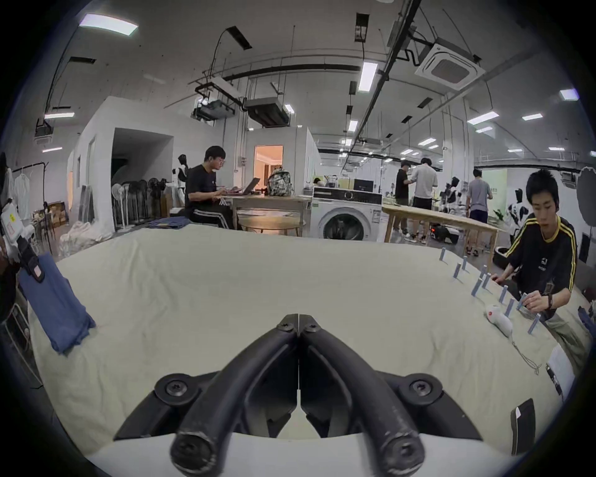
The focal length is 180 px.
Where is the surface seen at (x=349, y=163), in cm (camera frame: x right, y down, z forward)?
(225.1, -326.7, 702.7)

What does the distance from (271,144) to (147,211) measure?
4.770m

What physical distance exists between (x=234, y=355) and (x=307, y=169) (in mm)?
6830

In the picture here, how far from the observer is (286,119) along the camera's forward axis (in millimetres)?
5384

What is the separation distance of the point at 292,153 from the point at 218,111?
3.059 m

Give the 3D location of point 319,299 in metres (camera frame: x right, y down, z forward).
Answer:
(0.057, 0.158, 0.439)

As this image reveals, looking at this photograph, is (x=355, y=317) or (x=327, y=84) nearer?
(x=355, y=317)

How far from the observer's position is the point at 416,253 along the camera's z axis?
0.794 m

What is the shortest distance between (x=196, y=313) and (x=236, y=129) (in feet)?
21.741

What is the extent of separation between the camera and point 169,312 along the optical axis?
1.045 ft

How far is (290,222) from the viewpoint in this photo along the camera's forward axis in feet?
6.247

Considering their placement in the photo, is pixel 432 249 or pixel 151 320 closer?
pixel 151 320

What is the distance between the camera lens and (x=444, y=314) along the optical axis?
343mm

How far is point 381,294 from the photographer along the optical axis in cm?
46.0

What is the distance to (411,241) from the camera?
3150 millimetres

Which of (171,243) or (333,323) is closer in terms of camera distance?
(333,323)

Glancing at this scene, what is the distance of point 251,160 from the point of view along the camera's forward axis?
6.210 meters

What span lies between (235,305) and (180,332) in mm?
148

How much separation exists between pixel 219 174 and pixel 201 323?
6533mm

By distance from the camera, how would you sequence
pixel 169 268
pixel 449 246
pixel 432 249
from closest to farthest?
1. pixel 169 268
2. pixel 432 249
3. pixel 449 246

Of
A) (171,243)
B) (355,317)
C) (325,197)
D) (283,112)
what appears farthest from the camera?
(283,112)

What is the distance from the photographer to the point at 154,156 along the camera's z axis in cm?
380.8

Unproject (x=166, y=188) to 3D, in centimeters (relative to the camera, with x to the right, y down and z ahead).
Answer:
(-359.8, -136.3, 384.8)
